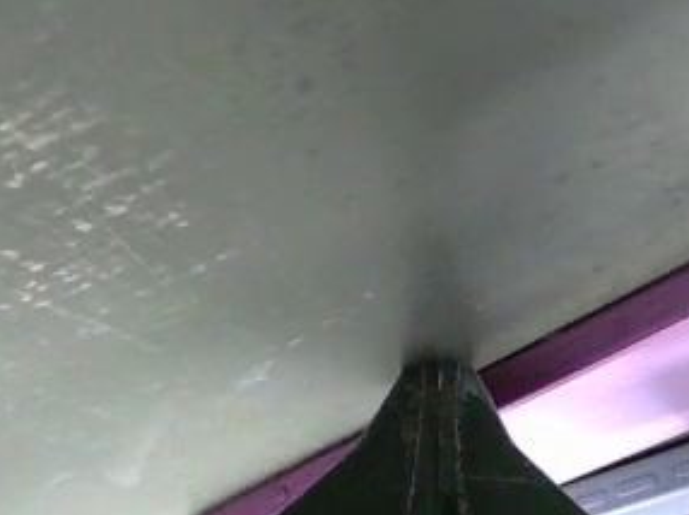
From the lens, pixel column 451, row 15 is about 7.2 cm away.
The depth of pixel column 523, row 131 is 8.9 cm.
The z-distance from the camera to pixel column 186, row 181 is 8.5 cm.
The distance between the lens and pixel column 417, row 119 is 8.3 cm.
Looking through the camera, pixel column 360, row 116 is about 8.2 cm away.
From where the picture was taken, pixel column 417, row 480 is about 9.6 cm away.
